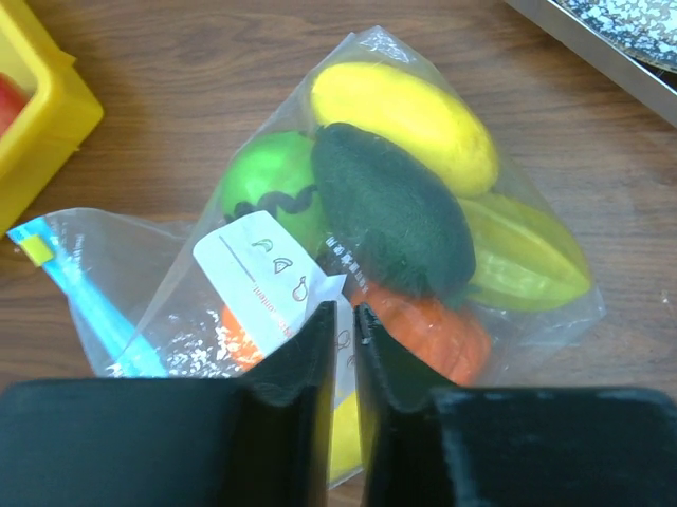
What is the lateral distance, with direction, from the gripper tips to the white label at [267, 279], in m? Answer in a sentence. The horizontal offset in the image from the tool tip to the white label at [267, 279] is 0.032 m left.
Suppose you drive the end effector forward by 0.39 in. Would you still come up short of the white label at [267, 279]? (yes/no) yes
